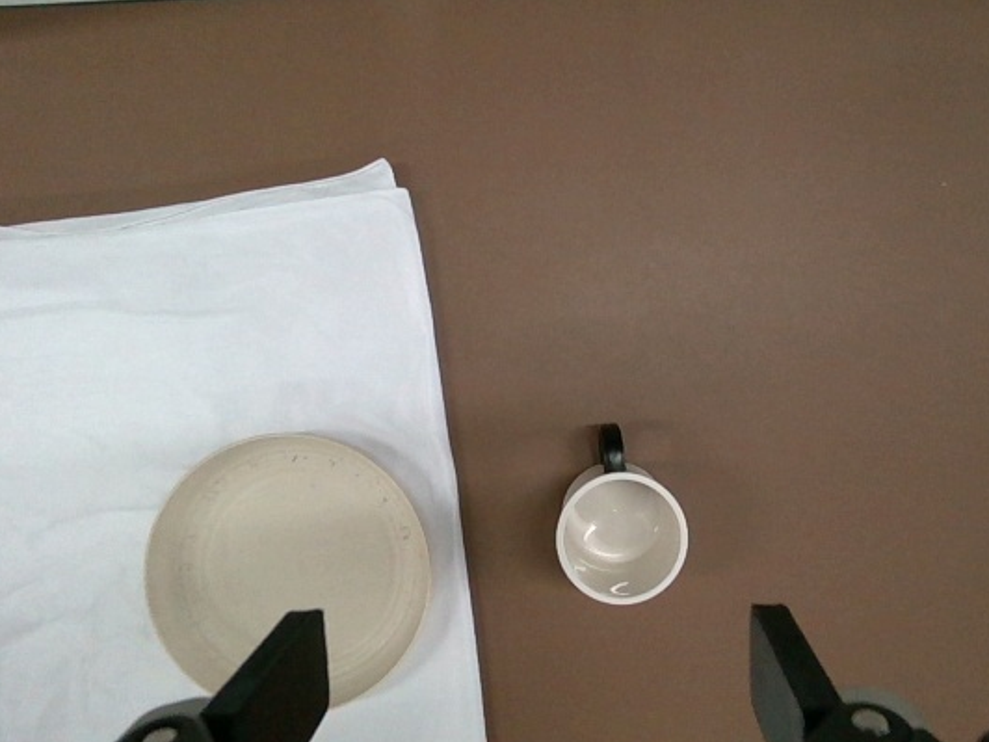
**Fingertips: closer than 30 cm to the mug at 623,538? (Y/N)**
N

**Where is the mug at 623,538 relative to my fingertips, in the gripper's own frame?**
4.6 cm to the right, 14.0 cm down, 42.3 cm forward

